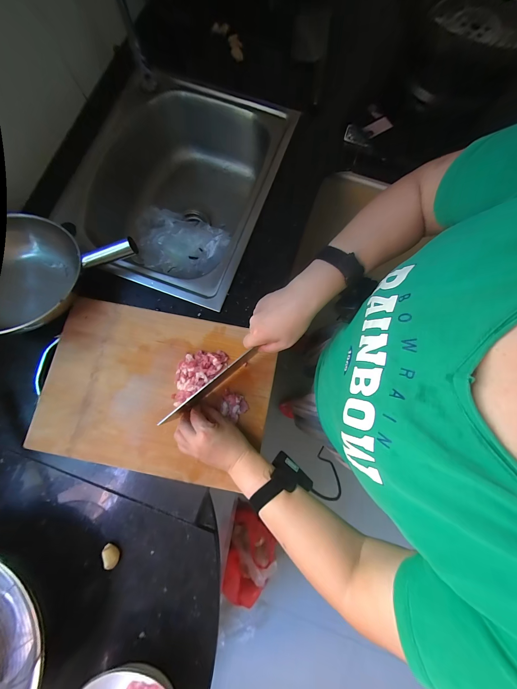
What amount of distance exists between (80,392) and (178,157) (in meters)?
0.639

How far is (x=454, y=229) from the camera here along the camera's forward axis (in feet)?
0.764

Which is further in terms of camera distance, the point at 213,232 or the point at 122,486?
the point at 213,232

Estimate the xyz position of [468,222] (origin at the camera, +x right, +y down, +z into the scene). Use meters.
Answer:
(0.179, -0.104, 0.220)

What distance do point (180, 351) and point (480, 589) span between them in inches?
17.41

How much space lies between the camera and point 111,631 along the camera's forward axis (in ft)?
1.352

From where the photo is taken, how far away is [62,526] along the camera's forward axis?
1.420ft

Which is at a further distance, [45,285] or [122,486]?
[45,285]

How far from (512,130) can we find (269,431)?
101.1 centimetres

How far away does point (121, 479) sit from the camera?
0.452 m

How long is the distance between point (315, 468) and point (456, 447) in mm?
918

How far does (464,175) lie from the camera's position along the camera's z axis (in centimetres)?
24.5

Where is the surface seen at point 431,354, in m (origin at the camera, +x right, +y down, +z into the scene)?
(0.142, 0.008, 0.212)

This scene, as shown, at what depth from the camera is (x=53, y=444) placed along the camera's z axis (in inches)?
17.33

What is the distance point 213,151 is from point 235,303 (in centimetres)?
51.8

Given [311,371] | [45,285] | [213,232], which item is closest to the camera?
[45,285]

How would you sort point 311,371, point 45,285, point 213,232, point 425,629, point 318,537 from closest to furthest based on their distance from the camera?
point 425,629, point 318,537, point 45,285, point 213,232, point 311,371

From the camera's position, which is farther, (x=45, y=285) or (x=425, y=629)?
(x=45, y=285)

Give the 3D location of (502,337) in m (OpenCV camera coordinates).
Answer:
(0.171, -0.005, 0.181)

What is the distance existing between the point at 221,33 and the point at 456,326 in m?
0.929

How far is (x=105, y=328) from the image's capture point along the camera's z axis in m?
0.482

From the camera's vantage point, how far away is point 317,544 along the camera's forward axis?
0.996 ft

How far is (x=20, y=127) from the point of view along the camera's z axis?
0.638 meters
